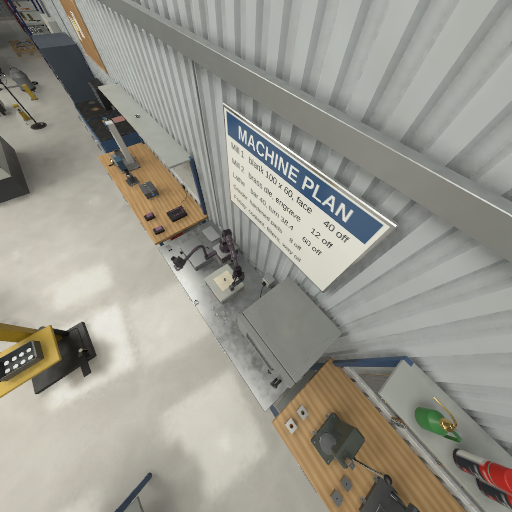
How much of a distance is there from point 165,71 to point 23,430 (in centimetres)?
358.0

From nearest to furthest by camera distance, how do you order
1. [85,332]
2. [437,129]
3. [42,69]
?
[437,129], [85,332], [42,69]

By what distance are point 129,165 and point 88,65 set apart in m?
2.391

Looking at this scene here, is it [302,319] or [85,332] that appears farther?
[85,332]

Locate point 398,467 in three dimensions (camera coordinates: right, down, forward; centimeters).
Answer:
(99.9, 148.3, 133.3)

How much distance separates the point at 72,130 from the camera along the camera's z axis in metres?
4.581

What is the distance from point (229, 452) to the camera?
76.48 inches

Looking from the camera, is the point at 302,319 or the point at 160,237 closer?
the point at 302,319

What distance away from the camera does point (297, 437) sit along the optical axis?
138.2 cm

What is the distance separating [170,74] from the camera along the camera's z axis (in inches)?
50.12

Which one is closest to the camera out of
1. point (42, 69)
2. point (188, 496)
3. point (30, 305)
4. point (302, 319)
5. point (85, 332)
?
point (302, 319)

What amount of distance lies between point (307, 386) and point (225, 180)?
69.58 inches

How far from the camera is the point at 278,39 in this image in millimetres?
615

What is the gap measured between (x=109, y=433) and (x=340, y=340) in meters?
2.520

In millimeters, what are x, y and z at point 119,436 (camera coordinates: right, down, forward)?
(-1404, 1857, 1956)

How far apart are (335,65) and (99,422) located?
3.298m

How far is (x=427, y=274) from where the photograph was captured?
2.096 feet

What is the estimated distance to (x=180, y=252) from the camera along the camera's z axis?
2033mm

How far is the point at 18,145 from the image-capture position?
418.8 cm

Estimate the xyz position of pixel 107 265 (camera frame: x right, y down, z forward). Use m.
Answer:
(-2.257, 0.144, 2.891)

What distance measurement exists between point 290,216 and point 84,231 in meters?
3.731

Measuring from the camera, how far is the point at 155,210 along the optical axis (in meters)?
2.372

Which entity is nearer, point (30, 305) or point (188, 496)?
point (188, 496)
